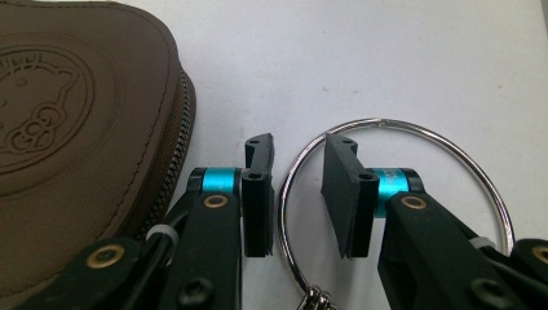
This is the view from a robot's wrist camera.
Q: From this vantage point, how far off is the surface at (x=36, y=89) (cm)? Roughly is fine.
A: That's 9 cm.
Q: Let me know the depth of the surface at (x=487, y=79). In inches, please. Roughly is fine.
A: Approximately 5 in.
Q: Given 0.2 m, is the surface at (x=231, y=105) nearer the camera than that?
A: Yes
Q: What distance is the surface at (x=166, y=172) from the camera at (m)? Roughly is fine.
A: 0.09 m, roughly.
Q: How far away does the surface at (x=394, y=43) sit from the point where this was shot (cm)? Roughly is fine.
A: Maybe 14 cm.
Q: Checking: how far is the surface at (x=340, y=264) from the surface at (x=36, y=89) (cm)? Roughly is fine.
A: The distance is about 12 cm.
